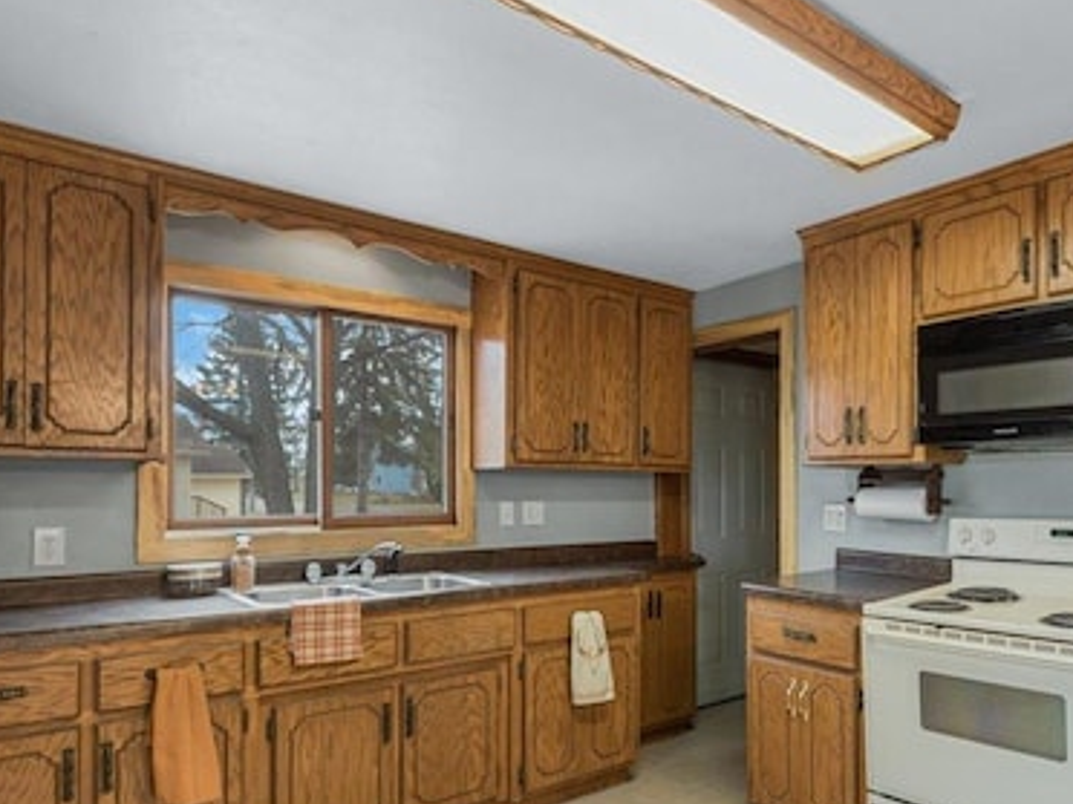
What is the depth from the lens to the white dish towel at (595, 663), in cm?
317.8
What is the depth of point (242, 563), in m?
2.77
